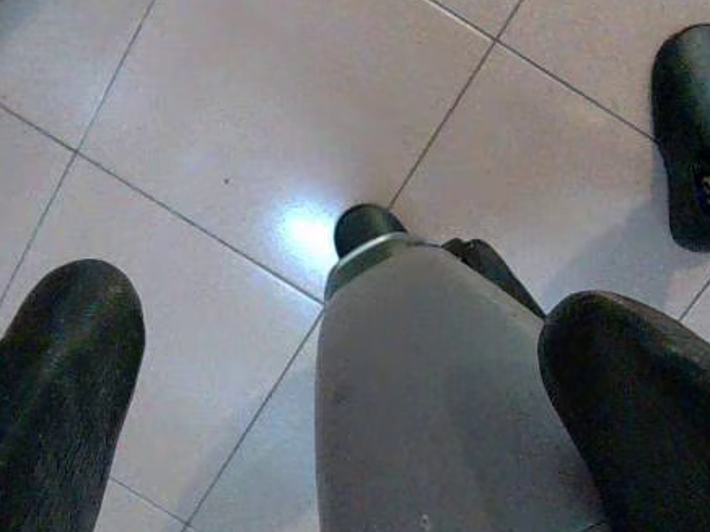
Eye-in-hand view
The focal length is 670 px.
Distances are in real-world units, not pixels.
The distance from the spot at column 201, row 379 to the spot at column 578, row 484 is 0.604 m.
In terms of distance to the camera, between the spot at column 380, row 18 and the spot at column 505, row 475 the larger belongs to the spot at column 380, row 18.
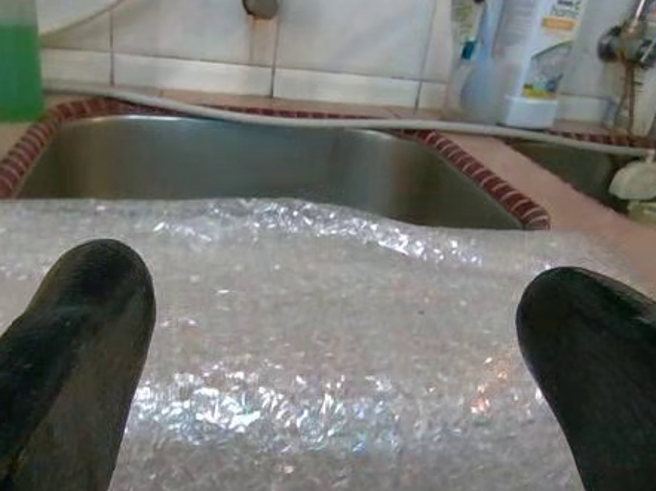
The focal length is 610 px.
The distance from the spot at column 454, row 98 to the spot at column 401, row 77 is 0.109 m.
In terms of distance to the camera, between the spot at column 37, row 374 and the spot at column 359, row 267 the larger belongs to the spot at column 359, row 267.
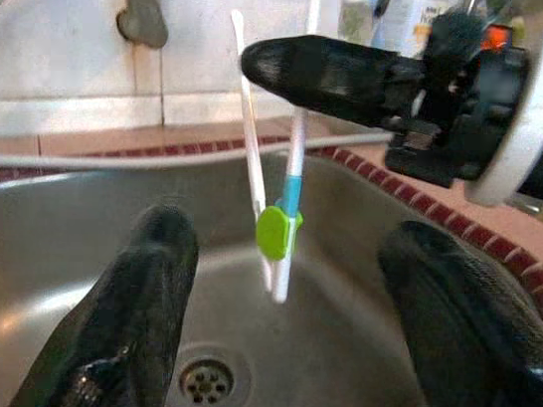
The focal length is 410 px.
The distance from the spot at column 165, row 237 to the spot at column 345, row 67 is 0.111 m.
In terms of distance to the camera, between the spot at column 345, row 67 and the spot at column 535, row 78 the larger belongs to the spot at column 345, row 67.
